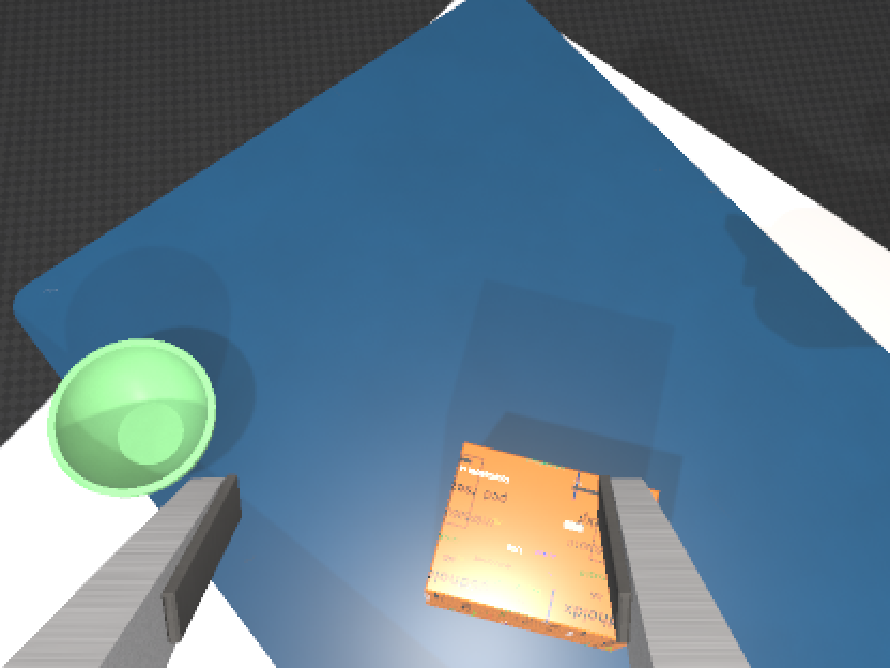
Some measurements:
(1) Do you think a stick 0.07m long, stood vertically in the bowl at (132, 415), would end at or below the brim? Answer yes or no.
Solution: No.
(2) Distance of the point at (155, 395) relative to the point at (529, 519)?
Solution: 0.22m.
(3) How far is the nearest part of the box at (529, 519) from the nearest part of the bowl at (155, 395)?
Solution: 0.12m.
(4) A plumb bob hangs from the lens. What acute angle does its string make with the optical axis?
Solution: 21 deg.
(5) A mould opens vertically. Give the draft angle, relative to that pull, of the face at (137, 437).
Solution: 90 deg.
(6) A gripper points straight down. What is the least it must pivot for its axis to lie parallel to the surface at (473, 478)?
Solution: 90 deg.
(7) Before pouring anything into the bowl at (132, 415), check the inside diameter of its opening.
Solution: 0.07m.
